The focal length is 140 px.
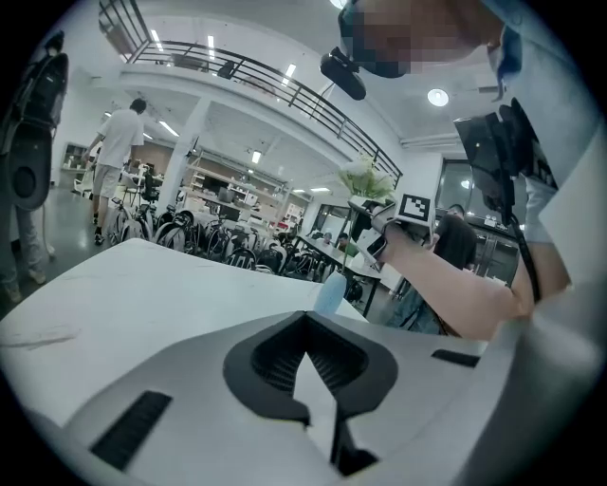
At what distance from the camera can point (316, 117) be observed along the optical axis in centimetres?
246.2

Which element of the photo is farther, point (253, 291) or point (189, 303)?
point (253, 291)

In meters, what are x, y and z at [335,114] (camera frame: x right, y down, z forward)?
(0.744, -2.986, 2.623)

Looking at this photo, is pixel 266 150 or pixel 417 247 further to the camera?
pixel 266 150

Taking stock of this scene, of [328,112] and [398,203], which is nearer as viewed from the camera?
[398,203]

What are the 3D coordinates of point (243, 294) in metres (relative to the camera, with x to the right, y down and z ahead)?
(-0.139, 0.121, 0.306)

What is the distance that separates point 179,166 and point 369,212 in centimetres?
277.2

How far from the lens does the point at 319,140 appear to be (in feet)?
8.061

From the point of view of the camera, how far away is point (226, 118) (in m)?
2.161

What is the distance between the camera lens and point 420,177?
3.288 metres

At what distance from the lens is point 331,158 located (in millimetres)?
2676

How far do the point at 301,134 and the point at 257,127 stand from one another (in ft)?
3.172

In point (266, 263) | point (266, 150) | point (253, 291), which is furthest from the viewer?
point (266, 150)

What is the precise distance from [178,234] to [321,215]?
5.559 m

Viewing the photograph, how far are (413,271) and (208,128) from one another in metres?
4.799

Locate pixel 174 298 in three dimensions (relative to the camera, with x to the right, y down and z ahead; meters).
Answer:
(-0.231, 0.101, 0.197)

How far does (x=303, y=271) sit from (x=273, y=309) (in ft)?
7.461

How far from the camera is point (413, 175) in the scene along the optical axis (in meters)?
3.498

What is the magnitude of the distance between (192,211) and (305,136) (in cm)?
255.6

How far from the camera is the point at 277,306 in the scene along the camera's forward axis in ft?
1.045

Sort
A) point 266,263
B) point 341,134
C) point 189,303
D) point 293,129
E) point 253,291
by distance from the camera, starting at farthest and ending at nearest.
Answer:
point 341,134
point 293,129
point 266,263
point 253,291
point 189,303

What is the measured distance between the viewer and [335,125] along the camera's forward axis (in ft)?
8.736

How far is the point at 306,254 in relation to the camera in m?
2.565
